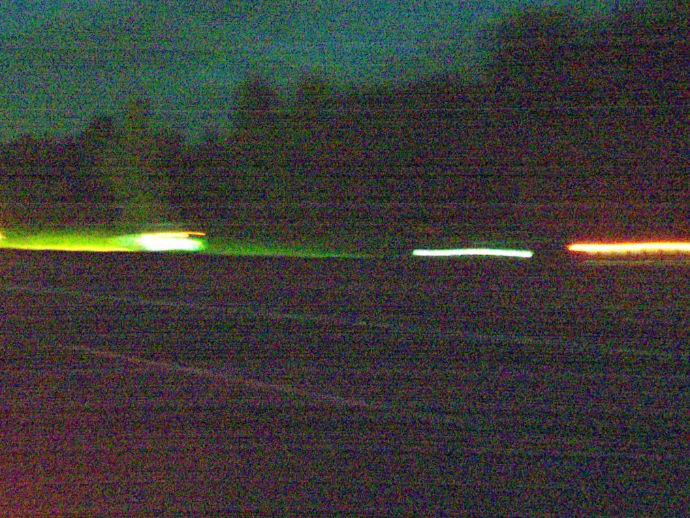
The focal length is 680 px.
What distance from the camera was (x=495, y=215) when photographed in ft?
117

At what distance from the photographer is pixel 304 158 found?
39.6m

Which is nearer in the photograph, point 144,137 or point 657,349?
point 657,349

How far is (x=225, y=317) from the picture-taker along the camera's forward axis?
10.7 metres

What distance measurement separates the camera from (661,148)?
96.4 feet

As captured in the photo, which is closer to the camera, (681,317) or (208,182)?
(681,317)

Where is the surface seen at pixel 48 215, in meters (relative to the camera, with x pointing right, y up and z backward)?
(-30.07, 4.16, -65.24)

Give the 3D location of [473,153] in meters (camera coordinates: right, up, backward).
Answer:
(6.16, 5.05, -34.42)

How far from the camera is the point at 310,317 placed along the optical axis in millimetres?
10722

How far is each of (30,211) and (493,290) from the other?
66.0 metres

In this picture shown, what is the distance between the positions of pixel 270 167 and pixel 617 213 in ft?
62.3

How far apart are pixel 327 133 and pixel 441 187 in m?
7.60

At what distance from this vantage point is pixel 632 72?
2965 cm

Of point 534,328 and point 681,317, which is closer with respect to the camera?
point 681,317

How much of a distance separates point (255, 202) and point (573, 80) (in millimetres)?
19388

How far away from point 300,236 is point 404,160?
292 inches

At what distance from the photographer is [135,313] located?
11.2 metres

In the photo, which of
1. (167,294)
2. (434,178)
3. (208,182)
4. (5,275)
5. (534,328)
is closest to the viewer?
(534,328)

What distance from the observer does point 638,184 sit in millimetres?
31431

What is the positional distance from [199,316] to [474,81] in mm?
25238

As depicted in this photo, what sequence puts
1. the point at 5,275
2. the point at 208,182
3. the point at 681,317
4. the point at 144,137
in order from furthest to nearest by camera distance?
the point at 208,182 > the point at 144,137 > the point at 5,275 > the point at 681,317

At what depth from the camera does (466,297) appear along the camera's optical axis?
10.4 m

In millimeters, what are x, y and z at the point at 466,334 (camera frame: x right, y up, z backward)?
(1524, -942, -9193)
